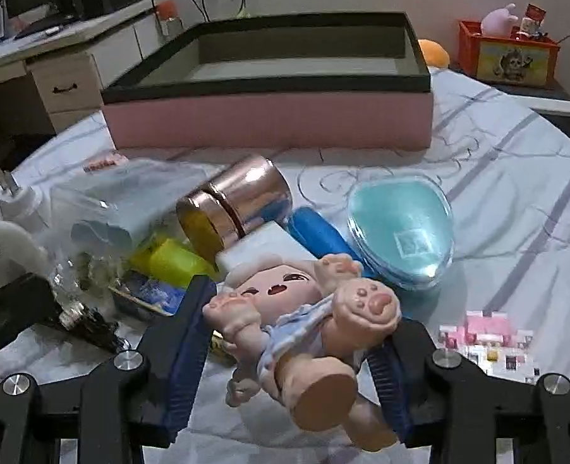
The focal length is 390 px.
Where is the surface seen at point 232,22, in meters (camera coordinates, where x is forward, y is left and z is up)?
(0.449, 0.069, 0.269)

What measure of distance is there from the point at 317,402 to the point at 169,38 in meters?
1.47

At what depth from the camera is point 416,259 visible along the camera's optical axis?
0.546ft

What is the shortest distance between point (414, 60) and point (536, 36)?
3.550 feet

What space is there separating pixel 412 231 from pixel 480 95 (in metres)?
0.24

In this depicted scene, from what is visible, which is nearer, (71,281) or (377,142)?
(71,281)

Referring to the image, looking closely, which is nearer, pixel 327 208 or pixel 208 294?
pixel 208 294

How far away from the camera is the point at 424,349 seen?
0.272 ft

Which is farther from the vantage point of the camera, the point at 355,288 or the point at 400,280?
the point at 400,280

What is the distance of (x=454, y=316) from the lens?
16.9 cm

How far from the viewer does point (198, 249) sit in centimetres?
20.8

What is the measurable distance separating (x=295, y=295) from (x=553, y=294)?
0.15 m

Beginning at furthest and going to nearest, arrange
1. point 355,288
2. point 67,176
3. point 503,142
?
point 67,176 > point 503,142 > point 355,288

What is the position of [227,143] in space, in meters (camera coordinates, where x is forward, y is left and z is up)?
(0.307, 0.047, 0.071)

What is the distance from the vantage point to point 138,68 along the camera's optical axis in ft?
1.14

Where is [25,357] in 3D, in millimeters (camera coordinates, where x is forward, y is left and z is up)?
(170, 139, -73)

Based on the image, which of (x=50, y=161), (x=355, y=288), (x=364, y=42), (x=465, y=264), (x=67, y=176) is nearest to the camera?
(x=355, y=288)

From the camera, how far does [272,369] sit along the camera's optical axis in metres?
0.09

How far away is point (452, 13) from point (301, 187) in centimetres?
124.9

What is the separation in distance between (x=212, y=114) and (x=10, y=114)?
8.065 ft

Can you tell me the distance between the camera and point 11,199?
203mm

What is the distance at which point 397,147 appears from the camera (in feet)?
0.91

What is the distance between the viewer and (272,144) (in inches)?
11.74
